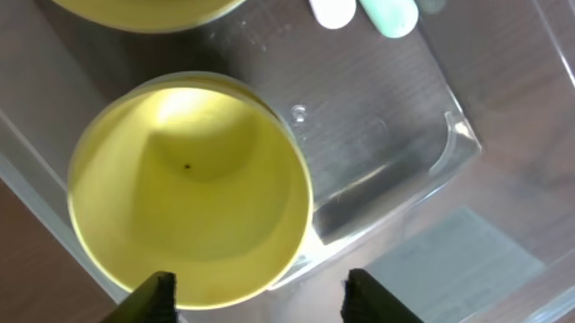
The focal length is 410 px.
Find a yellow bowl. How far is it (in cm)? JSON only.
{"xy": [190, 188], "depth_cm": 19.7}
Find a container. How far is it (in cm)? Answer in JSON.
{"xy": [468, 123], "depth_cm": 23.7}
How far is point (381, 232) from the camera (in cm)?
25.1
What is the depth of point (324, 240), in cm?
25.1
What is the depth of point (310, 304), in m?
0.261
